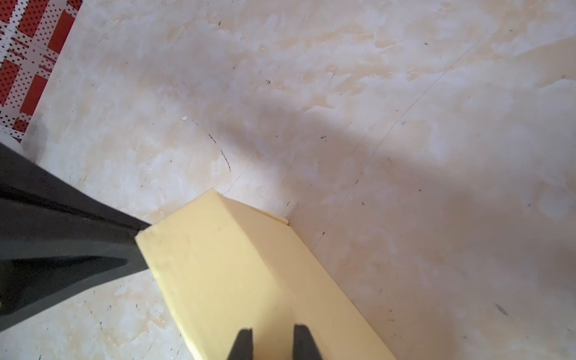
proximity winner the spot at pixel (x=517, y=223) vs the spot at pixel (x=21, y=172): the spot at pixel (x=21, y=172)
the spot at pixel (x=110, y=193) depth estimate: 31.7 centimeters
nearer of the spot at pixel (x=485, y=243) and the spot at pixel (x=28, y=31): the spot at pixel (x=485, y=243)
